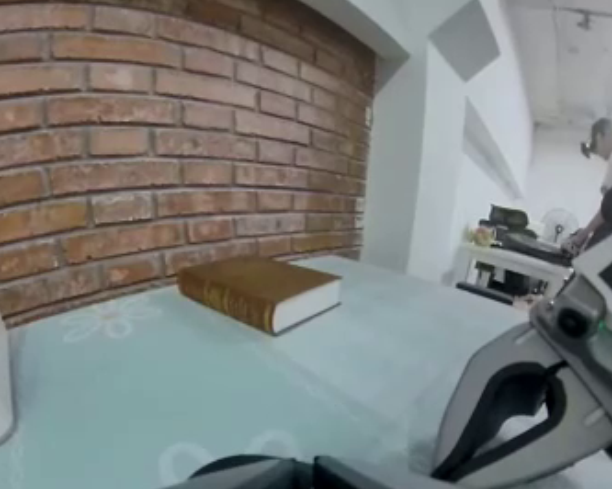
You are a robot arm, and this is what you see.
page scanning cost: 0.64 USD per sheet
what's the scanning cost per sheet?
0.64 USD
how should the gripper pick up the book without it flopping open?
Grip it firmly across both covers so the pages stay shut, and lift it slowly.
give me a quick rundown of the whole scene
A thick hardcover book lies on a pale blue-green tabletop next to a brick wall, with gripper parts showing at the bottom and right. In the background on the right, a person stands by a white table with equipment on it, and there's a fan nearby.
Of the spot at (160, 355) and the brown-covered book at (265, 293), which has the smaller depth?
the spot at (160, 355)
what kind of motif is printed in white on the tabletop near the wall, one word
Flower
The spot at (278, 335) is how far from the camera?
31.8 centimeters
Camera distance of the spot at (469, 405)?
13.2 centimeters
